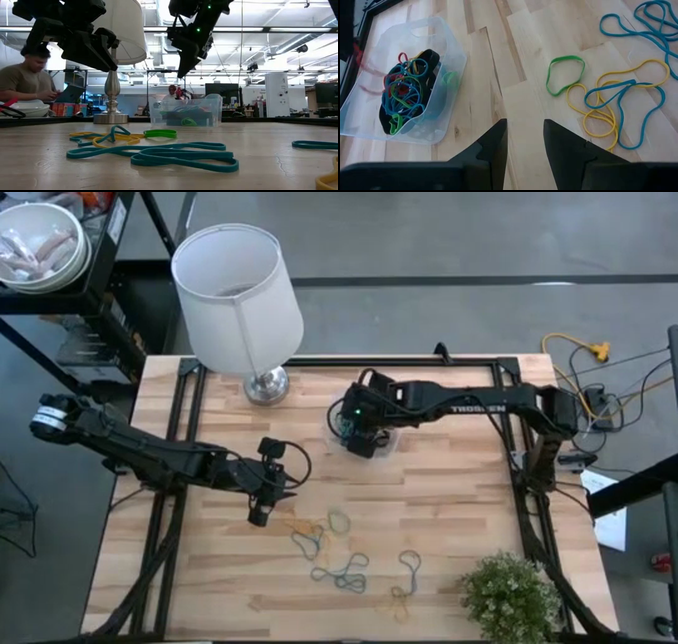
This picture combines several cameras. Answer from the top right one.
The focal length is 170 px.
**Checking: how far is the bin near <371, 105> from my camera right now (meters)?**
0.360m.

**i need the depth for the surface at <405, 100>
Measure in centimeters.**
27.9cm.

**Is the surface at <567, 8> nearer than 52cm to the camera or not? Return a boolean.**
True

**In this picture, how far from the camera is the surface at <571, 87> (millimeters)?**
233mm.

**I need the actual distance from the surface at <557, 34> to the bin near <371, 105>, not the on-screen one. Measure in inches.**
15.7in.

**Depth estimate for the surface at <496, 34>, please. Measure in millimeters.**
325mm.

